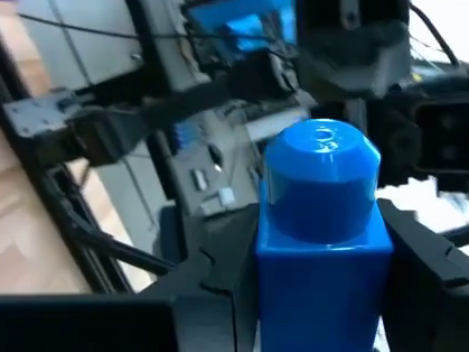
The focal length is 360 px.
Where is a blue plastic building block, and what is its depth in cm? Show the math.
Location: (324, 247)
Edge pixels: (258, 235), (387, 235)
Size in pixels = 387 - 258 = 129 px
Physical size ~ 2.9 cm
Distance = focal length * physical size / size in pixels = 360 * 2.9 / 129 = 8.1 cm
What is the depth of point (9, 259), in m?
0.459
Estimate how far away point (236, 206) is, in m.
2.334
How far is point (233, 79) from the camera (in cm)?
55.8
